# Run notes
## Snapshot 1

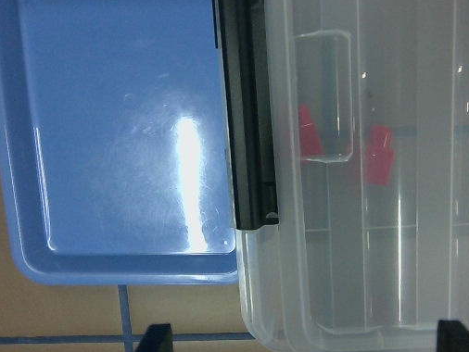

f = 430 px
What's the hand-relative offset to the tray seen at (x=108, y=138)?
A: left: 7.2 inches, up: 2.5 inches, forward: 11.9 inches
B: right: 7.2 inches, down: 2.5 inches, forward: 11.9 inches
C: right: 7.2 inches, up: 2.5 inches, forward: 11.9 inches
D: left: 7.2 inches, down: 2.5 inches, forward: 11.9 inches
A
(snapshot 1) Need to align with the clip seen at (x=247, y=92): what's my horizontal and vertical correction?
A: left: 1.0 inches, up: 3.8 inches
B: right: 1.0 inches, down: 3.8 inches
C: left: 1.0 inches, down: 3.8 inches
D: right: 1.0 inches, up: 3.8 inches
A
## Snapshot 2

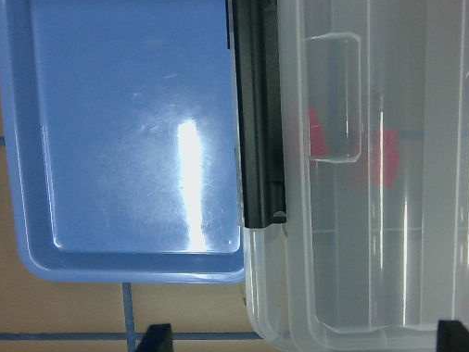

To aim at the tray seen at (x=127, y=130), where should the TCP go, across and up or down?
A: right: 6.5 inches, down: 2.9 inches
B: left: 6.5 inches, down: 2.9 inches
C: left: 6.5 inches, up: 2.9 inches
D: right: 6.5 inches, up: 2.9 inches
C
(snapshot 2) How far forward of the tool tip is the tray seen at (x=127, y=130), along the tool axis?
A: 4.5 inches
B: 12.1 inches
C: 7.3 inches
B
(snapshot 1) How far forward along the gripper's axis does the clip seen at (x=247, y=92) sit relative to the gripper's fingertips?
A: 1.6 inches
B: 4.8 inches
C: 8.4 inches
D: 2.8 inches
B
